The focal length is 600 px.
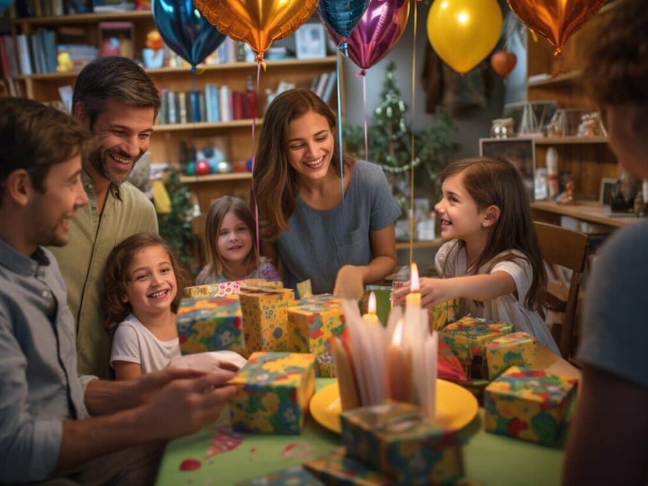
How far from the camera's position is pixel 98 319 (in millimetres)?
1766

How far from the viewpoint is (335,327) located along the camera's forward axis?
1.38 meters

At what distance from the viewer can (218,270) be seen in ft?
8.41

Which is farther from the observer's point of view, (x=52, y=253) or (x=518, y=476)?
(x=52, y=253)

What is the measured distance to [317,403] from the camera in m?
1.19

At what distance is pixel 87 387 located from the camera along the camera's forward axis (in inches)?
54.4

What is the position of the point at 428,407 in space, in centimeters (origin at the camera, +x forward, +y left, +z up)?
(102, -17, -28)

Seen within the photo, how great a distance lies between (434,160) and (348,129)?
2.47 ft

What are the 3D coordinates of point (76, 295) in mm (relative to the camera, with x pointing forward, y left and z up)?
(1714, 714, -153)

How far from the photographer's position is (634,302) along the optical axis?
75 cm

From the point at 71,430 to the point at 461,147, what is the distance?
14.8ft

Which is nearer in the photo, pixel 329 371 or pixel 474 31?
pixel 329 371

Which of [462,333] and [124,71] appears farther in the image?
[124,71]

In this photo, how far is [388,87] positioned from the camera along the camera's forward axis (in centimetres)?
498

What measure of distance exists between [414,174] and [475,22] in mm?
2101

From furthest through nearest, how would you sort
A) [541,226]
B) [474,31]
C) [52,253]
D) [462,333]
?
[474,31] → [541,226] → [52,253] → [462,333]

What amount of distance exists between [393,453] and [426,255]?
4669 mm

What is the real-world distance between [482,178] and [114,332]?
1.30 meters

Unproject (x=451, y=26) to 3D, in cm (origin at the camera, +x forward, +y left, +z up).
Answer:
(326, -68, 115)

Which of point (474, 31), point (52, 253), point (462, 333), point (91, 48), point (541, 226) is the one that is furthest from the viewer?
point (91, 48)

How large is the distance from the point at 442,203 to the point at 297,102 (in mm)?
621

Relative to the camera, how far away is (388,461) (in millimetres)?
820

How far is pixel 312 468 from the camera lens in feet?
2.90
